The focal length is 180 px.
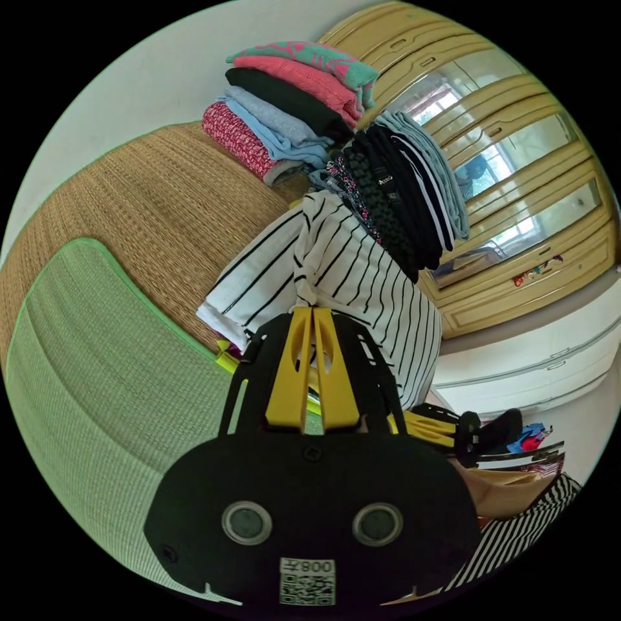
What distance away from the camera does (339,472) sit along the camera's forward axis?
0.042m

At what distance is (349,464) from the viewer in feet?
0.144

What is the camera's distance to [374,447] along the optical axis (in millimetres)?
48

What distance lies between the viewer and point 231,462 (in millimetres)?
43

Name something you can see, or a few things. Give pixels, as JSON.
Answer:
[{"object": "mirrored wardrobe", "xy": [517, 161]}, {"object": "woven straw mat", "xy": [149, 194]}, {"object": "green mat", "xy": [97, 362]}]

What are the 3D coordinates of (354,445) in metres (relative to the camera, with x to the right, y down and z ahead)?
(0.013, 0.041, 0.049)

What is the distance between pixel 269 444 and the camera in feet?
0.161

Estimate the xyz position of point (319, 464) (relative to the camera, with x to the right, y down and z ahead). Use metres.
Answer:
(0.002, 0.044, 0.044)

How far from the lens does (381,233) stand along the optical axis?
1.254 feet

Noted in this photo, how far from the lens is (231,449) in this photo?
4.6cm

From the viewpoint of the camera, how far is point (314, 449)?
1.91 inches
